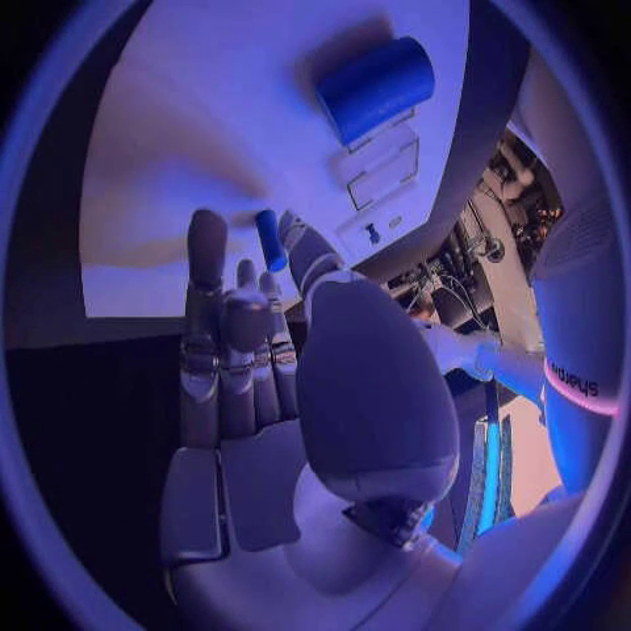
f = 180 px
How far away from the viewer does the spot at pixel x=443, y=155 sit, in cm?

13.7 cm

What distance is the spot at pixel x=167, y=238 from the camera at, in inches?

4.0 in

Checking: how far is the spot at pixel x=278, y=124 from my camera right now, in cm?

7.9 cm

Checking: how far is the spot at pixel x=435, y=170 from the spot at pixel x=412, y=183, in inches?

1.5 in

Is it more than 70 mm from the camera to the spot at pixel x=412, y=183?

yes

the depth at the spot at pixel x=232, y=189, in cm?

10.3 cm

